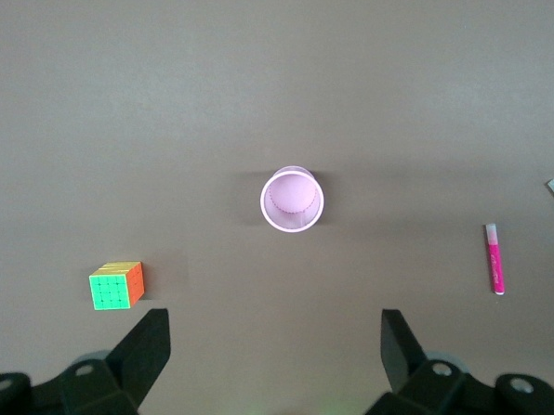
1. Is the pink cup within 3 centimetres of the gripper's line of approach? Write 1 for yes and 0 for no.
1
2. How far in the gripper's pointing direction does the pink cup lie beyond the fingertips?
roughly 43.4 centimetres
